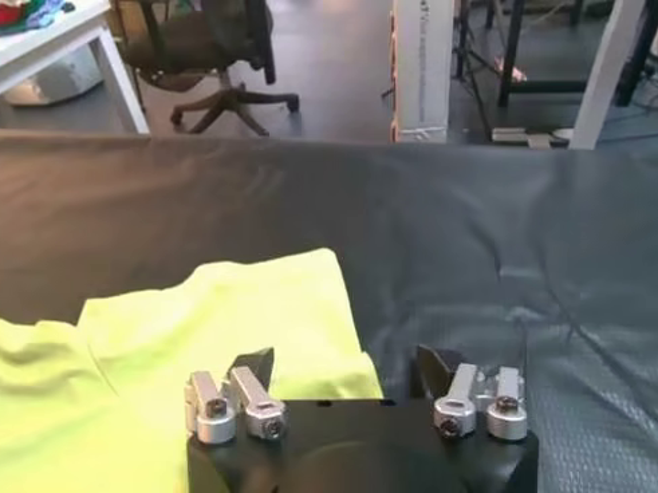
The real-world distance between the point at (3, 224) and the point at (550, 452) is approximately 41.8 cm.
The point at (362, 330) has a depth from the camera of 25.0 cm.
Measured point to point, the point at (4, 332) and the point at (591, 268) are 35.3 cm apart.
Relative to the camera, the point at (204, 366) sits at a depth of 25.6 cm.
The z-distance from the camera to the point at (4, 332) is 25.8 cm.
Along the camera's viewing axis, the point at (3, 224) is 36.0 cm out.
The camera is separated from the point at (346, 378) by 23.3 cm.
